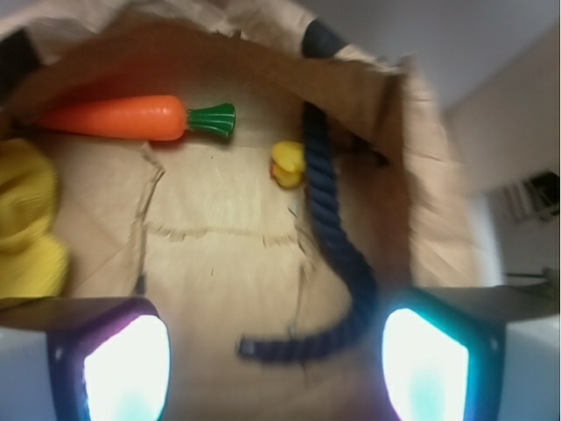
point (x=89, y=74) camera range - 15.2 cm
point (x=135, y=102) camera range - 17.7 cm
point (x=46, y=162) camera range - 16.4 cm
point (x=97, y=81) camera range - 15.9 cm
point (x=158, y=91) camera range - 17.9 cm
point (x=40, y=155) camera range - 16.3 cm
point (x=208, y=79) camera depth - 17.6 cm
